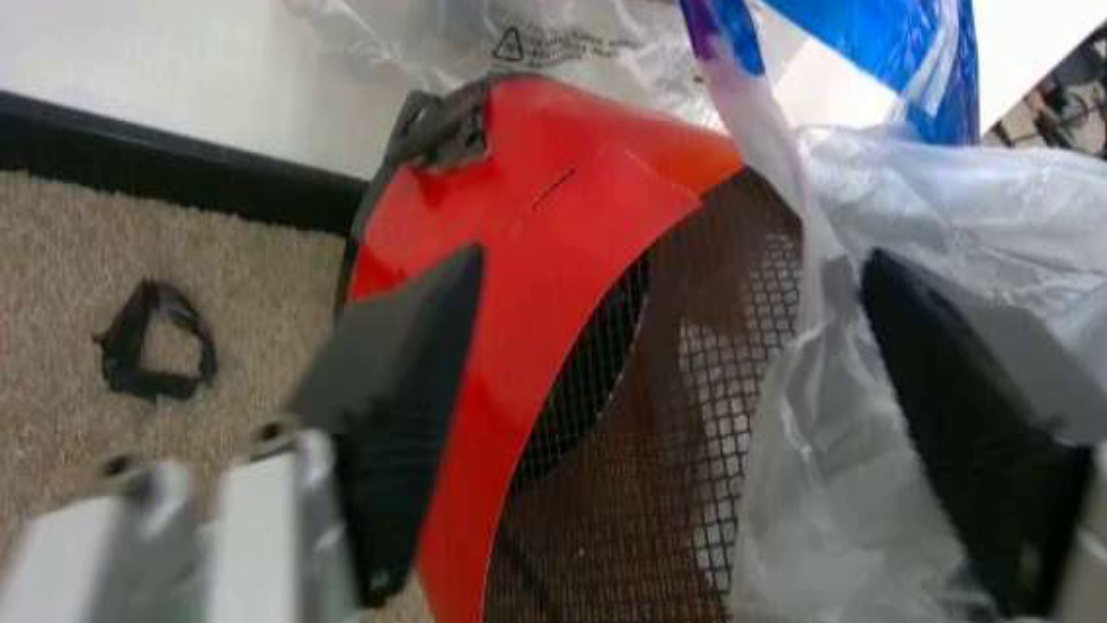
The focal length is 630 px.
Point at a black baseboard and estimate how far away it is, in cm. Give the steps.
Pixel: (53, 141)
Edges: (168, 201), (183, 138)
Size in pixels = sqrt((183 - 168)^2 + (201 - 138)^2) = 65 px
True size ≈ 4.2 cm
Distance = focal length * true size / size in pixels = 630 * 4.2 / 65 = 40.7 cm
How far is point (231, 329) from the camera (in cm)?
43.5
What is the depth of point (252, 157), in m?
0.44
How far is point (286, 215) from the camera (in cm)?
47.7
